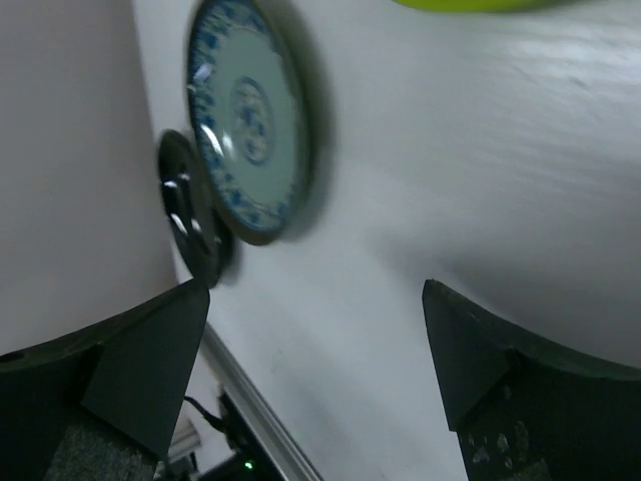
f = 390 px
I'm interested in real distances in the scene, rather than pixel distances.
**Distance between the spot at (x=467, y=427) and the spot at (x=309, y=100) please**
15.9 cm

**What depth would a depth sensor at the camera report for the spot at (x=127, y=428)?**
9.1 cm

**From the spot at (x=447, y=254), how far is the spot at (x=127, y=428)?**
11.8 cm

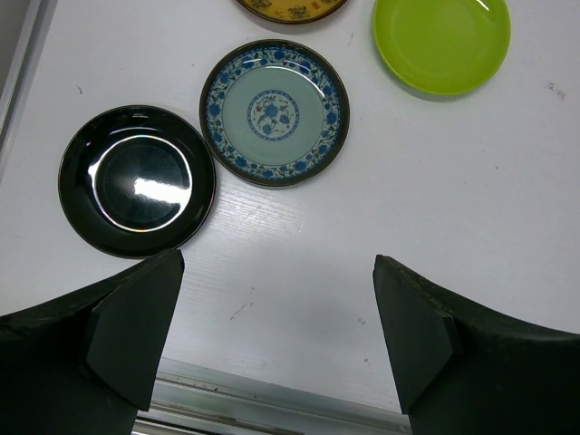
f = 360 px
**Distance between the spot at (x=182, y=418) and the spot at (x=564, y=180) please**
47.8 cm

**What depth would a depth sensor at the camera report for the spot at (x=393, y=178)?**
37.7 cm

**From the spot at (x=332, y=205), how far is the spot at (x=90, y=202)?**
24.0 cm

